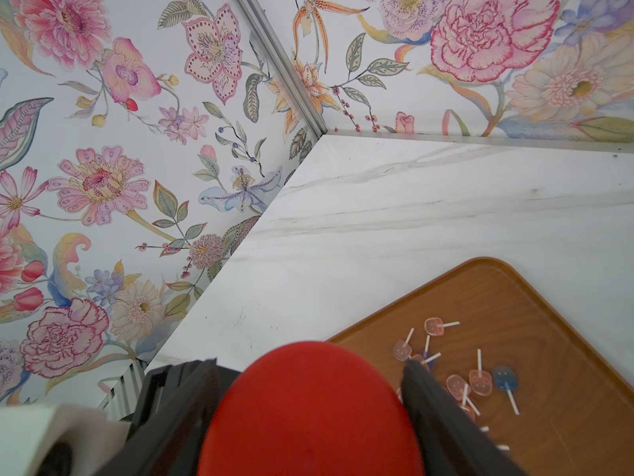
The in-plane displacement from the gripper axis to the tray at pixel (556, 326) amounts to 25.7cm to the right and 12.3cm down.
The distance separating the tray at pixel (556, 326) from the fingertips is 32.0cm.
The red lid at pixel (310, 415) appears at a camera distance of 8.0cm.
